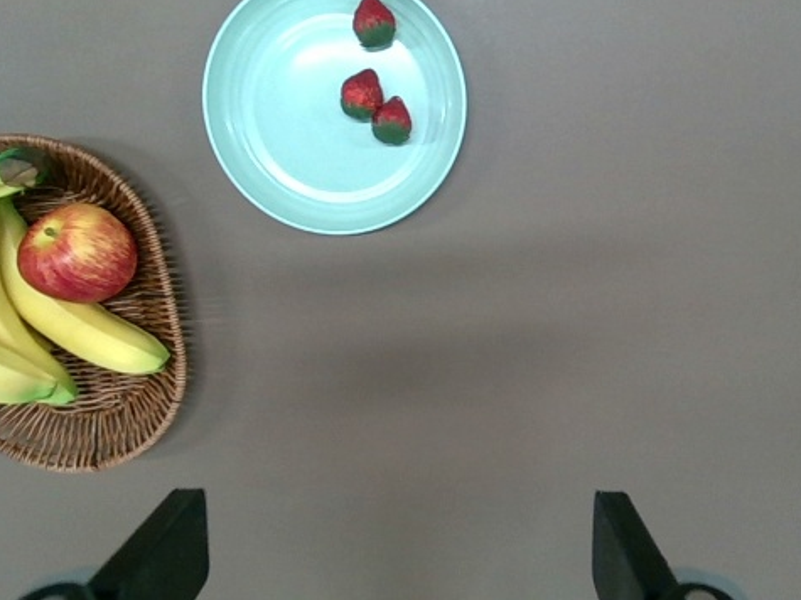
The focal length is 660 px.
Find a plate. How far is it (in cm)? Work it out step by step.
Location: (279, 133)
Endpoints: (217, 159), (451, 42)
Span in pixels = sqrt((451 - 217)^2 + (159 - 42)^2) = 262 px
Real span: about 19.9 cm
Distance = focal length * real span / span in pixels = 660 * 19.9 / 262 = 50.1 cm
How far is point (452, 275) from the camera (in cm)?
54.6
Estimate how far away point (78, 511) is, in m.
0.59
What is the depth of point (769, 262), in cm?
54.6
